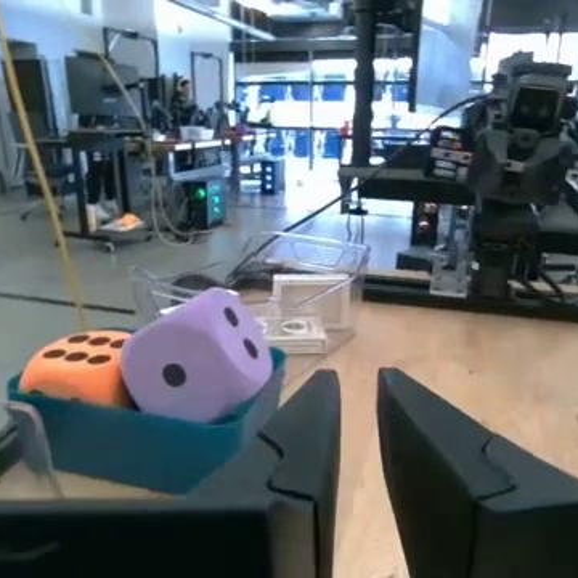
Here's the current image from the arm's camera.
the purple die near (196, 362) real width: 10.4 centimeters.
